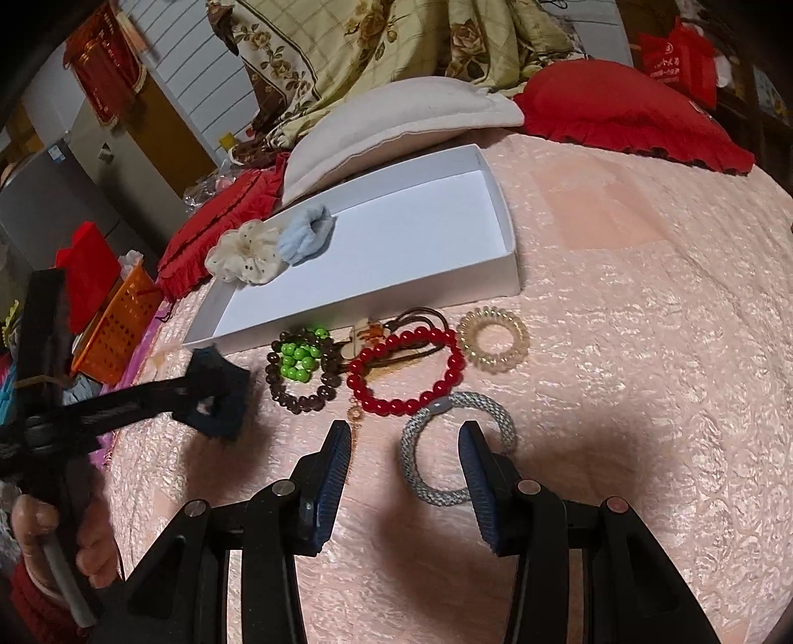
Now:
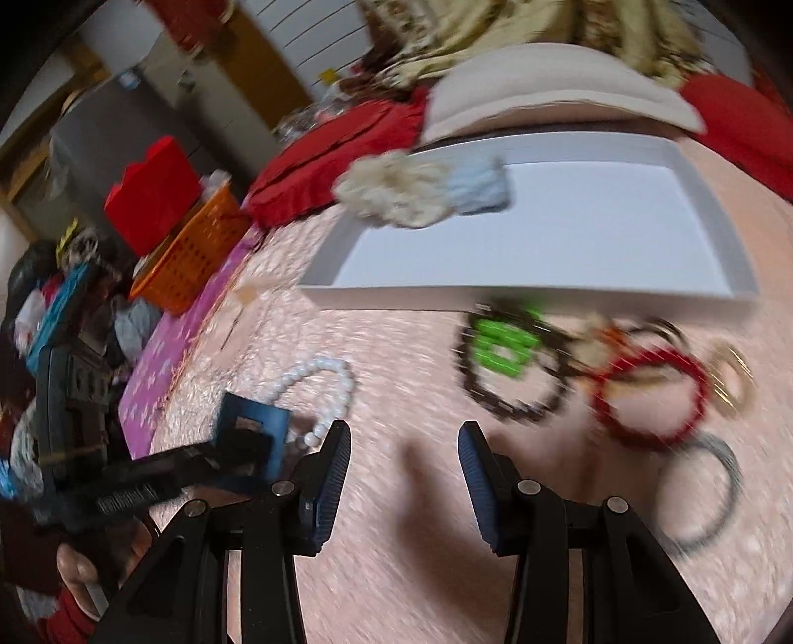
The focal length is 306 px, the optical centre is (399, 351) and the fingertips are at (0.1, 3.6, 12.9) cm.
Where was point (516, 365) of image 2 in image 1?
[304, 372]
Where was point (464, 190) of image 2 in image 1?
[287, 247]
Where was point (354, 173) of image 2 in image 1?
[220, 246]
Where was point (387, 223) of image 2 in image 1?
[246, 283]
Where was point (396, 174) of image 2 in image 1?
[249, 242]
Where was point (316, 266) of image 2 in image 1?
[195, 327]
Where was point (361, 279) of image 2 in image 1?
[222, 330]
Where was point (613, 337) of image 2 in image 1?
[371, 332]
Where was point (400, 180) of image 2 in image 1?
[252, 246]
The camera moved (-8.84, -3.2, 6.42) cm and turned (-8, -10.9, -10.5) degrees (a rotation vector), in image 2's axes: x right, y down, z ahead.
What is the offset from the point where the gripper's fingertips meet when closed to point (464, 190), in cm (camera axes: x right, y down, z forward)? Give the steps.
Match in image 1: (287, 247)
Lens distortion: too large to triangulate
Depth ≈ 22.3 cm
Right of the camera ≈ 5.4 cm
Down from the camera ≈ -13.3 cm
From the fingertips = (right, down, depth) - fingertips = (5.4, -13.3, 22.3) - (0.1, 3.6, 12.9) = (5.3, -16.9, 9.4) cm
Between the fingers? no
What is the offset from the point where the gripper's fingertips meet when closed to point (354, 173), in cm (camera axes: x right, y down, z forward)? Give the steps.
Match in image 1: (220, 246)
Lens distortion: too large to triangulate
Depth ≈ 27.6 cm
Right of the camera ≈ -4.6 cm
Down from the camera ≈ -18.5 cm
From the fingertips = (right, down, depth) - fingertips = (-4.6, -18.5, 27.6) - (0.1, 3.6, 12.9) = (-4.7, -22.1, 14.7) cm
Between the fingers? no
